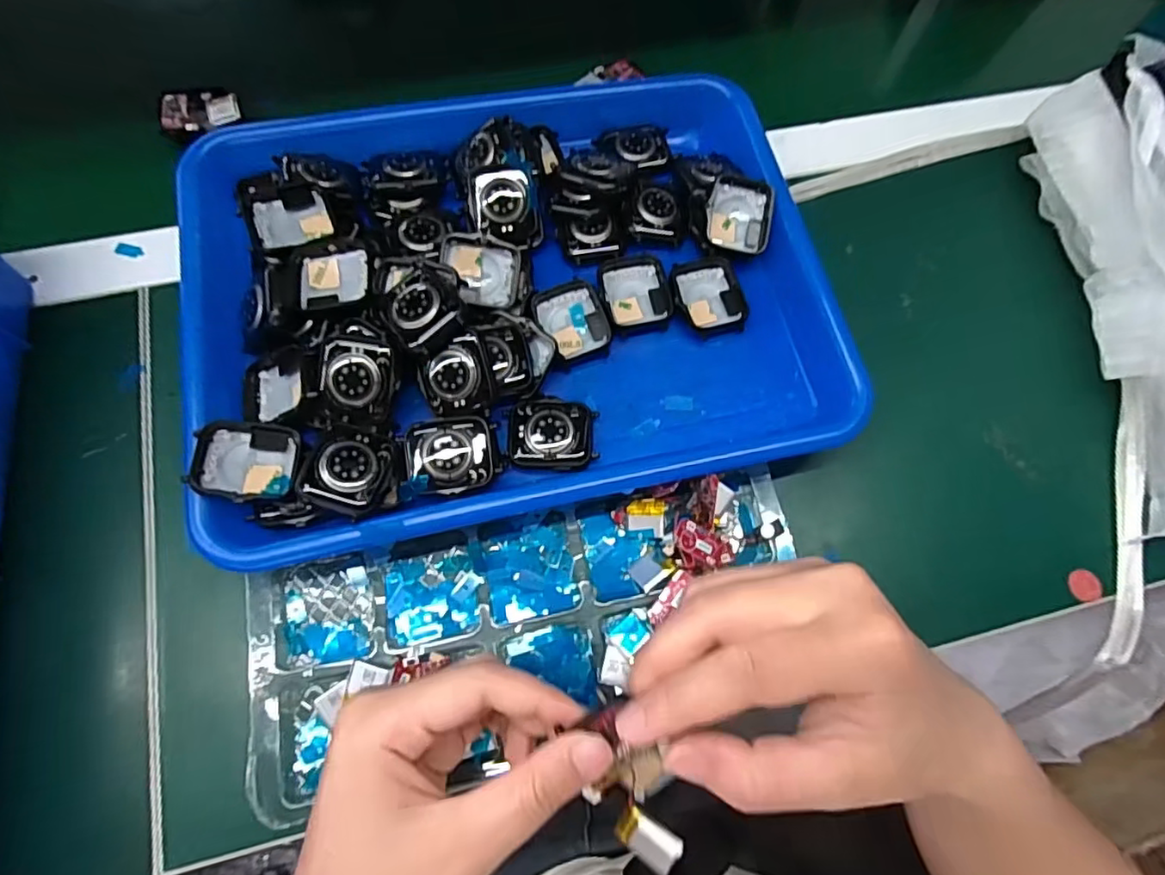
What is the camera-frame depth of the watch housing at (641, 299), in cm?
33.0
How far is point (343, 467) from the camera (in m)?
0.268
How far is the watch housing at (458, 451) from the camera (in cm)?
28.3
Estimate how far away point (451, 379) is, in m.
0.282
